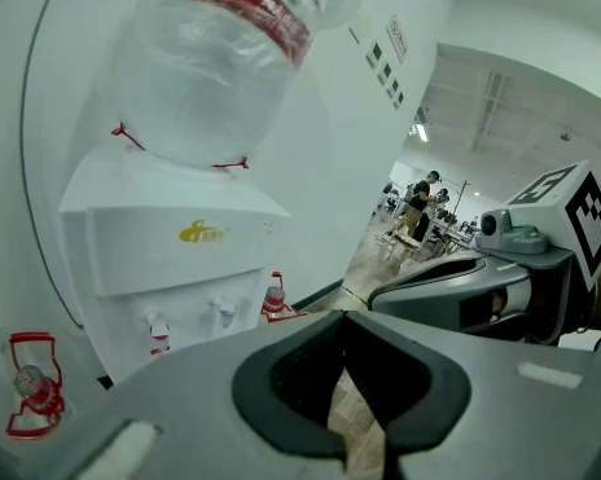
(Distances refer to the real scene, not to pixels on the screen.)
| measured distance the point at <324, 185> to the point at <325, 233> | 30.8 cm. |
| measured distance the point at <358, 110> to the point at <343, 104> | 10.7 cm. |
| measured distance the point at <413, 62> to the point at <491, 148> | 457.7 cm. |
